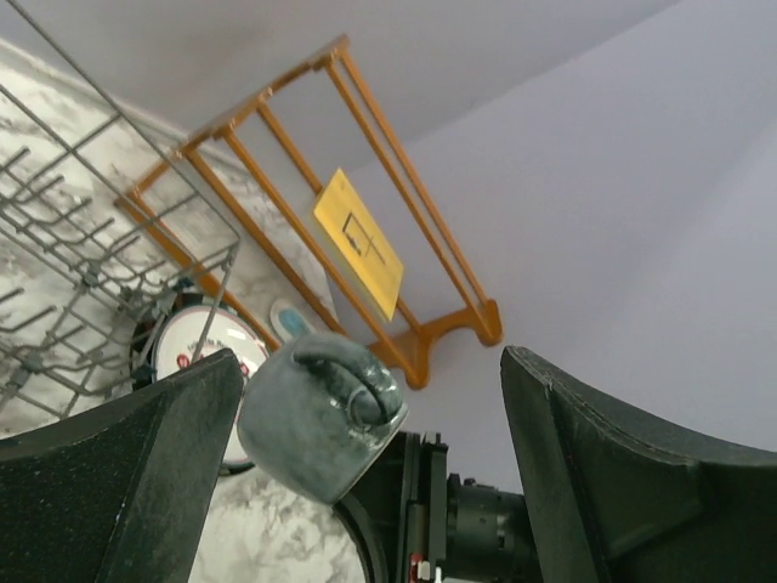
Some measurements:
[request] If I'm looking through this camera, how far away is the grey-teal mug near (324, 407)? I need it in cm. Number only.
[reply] 26.2
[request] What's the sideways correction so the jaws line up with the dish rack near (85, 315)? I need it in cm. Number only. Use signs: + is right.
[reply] -30.3
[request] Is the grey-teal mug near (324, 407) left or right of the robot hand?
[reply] left
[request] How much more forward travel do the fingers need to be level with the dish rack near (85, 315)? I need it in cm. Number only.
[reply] 21.5
